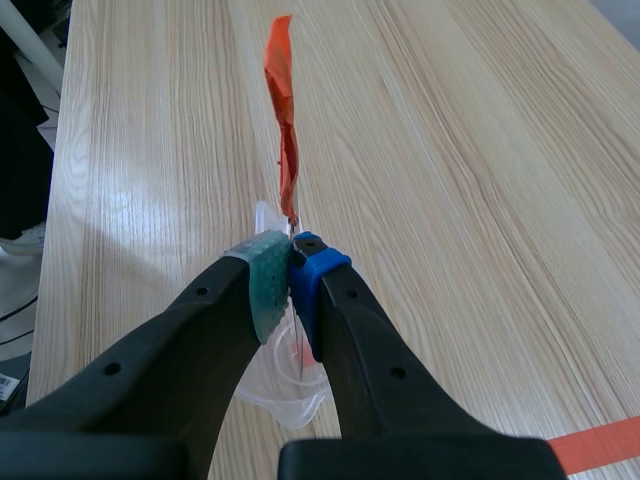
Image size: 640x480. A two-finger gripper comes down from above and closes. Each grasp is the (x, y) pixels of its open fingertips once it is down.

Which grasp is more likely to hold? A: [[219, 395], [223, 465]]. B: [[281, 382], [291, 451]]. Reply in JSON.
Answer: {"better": "B", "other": "misses"}

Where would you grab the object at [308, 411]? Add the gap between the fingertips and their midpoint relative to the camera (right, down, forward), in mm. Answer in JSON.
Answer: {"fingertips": [[278, 447], [282, 384]], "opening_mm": 39, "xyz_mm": [-31, 120, 265]}

